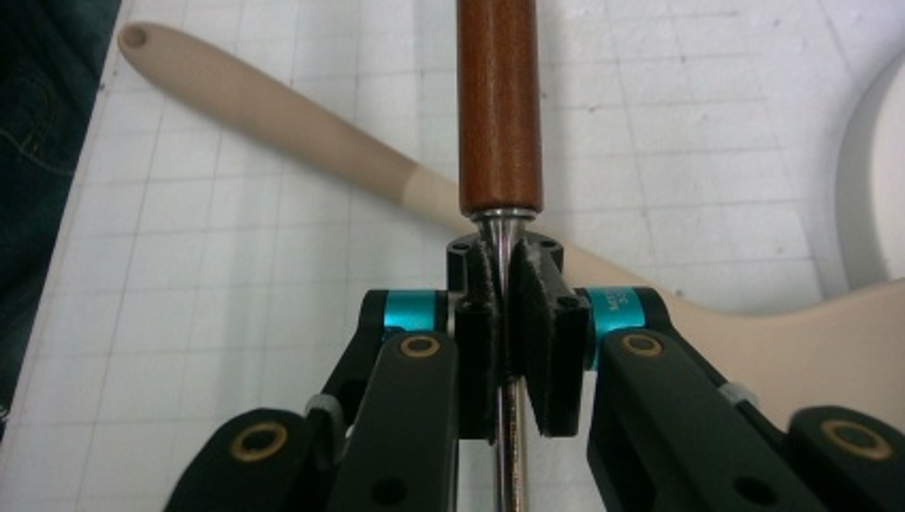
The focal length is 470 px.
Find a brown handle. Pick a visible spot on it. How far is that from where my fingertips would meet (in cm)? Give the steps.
Where the fingertips would meet: pixel (489, 281), depth: about 11.2 cm
Brown handle: pixel (498, 33), depth: about 9.9 cm
Ahead = object depth - fingertip depth = 9.9 - 11.2 = -1.3 cm
Right of the fingertips: about 0.1 cm
Down from the fingertips: about -5.4 cm
Distance = sqrt(ahead^2 + right^2 + down^2) = sqrt((-1.3)^2 + 0.1^2 + (-5.4)^2) = 5.6 cm
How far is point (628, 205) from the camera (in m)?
0.148
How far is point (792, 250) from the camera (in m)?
0.141
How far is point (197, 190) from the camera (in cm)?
15.7
